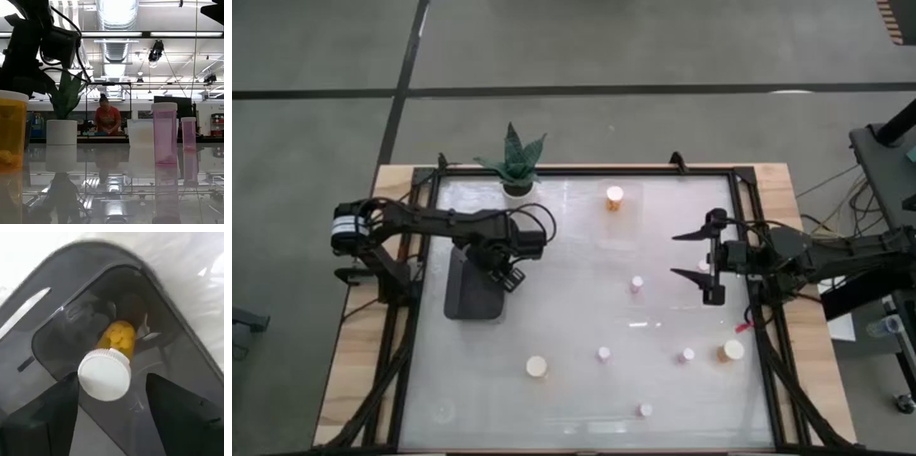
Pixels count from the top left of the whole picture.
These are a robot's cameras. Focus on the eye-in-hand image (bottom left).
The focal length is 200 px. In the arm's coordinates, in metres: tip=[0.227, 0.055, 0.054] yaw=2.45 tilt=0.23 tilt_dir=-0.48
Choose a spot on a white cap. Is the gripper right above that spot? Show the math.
White cap: at (106, 375)
Where the gripper would land: (113, 381)
Gap right in the picture ≈ -0.004 m
Gap up in the picture ≈ 0.007 m
Picture right, in the arm's axes = (cos(yaw), sin(yaw)) = (cos(2.45), sin(2.45)) = (-0.770, 0.638)
Picture up, in the arm's axes = (-sin(yaw), cos(yaw)) = (-0.638, -0.770)
Move = gap right · picture right + gap up · picture up = -0.004 · (-0.770, 0.638) + 0.007 · (-0.638, -0.770) = (-0.001, -0.008) m
Goal = tip + move = (0.227, 0.055) + (-0.001, -0.008) = (0.226, 0.047) m
Distance to move = √((-0.001)² + (-0.008)²) = 0.008 m
Lined up (within 0.02 m)? 0.008 < 0.02, so yes
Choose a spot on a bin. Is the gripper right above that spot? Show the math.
Bin: at (50, 306)
Where the gripper would land: (113, 381)
Gap right in the picture ≈ -0.063 m
Gap up in the picture ≈ 0.024 m
Picture right, in the arm's axes = (cos(yaw), sin(yaw)) = (cos(2.45), sin(2.45)) = (-0.770, 0.638)
Picture up, in the arm's axes = (-sin(yaw), cos(yaw)) = (-0.638, -0.770)
Move = gap right · picture right + gap up · picture up = -0.063 · (-0.770, 0.638) + 0.024 · (-0.638, -0.770) = (0.033, -0.059) m
Goal = tip + move = (0.227, 0.055) + (0.033, -0.059) = (0.260, -0.004) m
Distance to move = √(0.033² + (-0.059)²) = 0.068 m
Lined up (within 0.02 m)? 0.068 ≥ 0.02, so no
